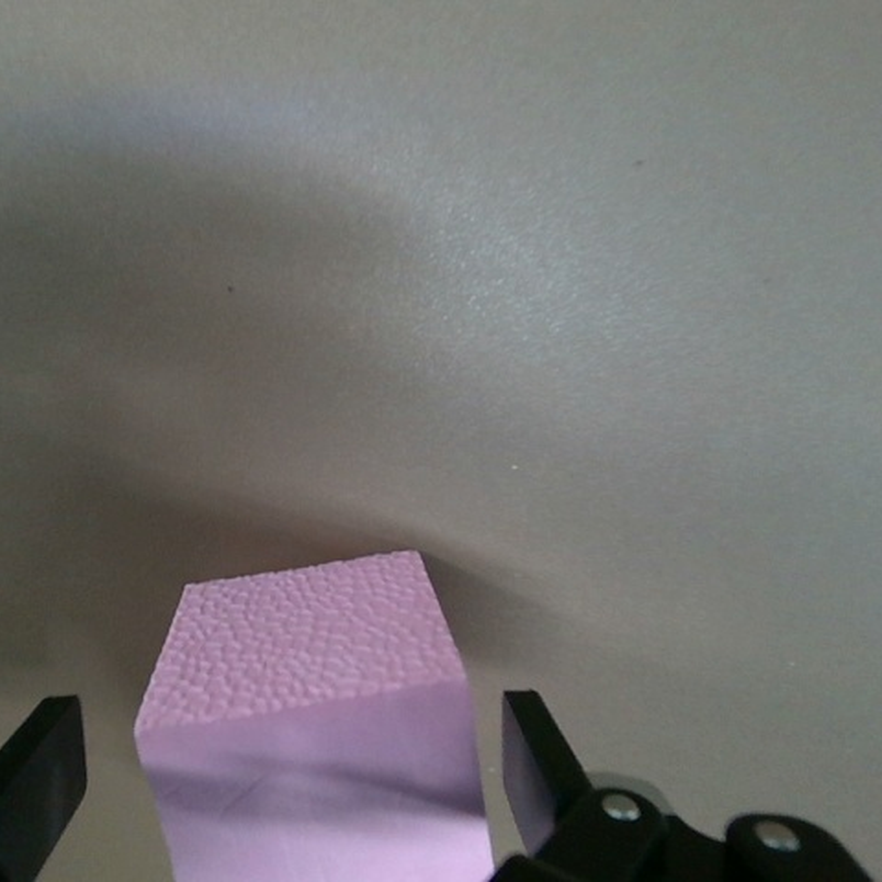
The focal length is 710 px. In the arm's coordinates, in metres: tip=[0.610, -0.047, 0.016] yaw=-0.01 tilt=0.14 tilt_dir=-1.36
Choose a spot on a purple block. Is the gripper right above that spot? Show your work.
Purple block: at (307, 748)
Spot straight below the gripper: (295, 702)
Gap right in the picture: about 0.003 m
Gap up in the picture: about 0.017 m, after correcting for the viewing angle (in raw pixels, the point is below the landing spot)
Picture right, in the arm's axes = (cos(yaw), sin(yaw)) = (cos(-0.01), sin(-0.01)) = (1.000, -0.010)
Picture up, in the arm's axes = (-sin(yaw), cos(yaw)) = (0.010, 1.000)
Move = gap right * picture right + gap up * picture up = 0.003 * (1.000, -0.010) + 0.017 * (0.010, 1.000) = (0.003, 0.017) m
Target = tip + move = (0.610, -0.047) + (0.003, 0.017) = (0.613, -0.030) m
Distance to move = sqrt(0.003^2 + 0.017^2) = 0.017 m
Lined up (within 0.02 m)? 0.017 < 0.02, so yes
